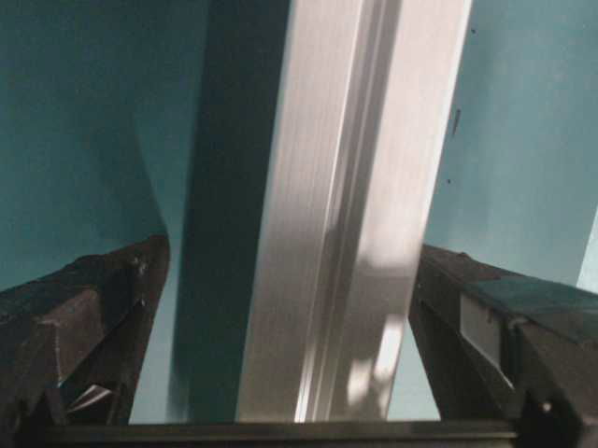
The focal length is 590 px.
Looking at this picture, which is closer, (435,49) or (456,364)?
(435,49)

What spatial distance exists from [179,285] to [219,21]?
0.071 metres

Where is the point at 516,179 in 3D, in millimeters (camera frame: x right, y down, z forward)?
(61, -11, 160)

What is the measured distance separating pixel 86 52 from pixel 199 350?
86 millimetres

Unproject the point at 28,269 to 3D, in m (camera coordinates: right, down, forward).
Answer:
(-0.073, 0.014, 0.167)

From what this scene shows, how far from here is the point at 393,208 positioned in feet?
0.320

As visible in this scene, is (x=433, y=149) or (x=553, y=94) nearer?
(x=433, y=149)

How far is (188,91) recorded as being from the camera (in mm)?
155

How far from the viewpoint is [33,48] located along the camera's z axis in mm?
154

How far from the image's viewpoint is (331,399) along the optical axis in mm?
106

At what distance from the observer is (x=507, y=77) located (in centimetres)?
15.3

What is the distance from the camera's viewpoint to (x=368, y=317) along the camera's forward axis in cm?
10.2

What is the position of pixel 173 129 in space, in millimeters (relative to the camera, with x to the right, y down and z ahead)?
(-30, -24, 157)

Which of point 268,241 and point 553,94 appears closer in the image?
point 268,241

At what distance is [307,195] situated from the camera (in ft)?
0.316

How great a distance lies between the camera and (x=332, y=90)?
92 mm

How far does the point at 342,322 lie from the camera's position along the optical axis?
103 millimetres

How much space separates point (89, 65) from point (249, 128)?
45mm

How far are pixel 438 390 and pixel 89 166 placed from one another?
0.346ft
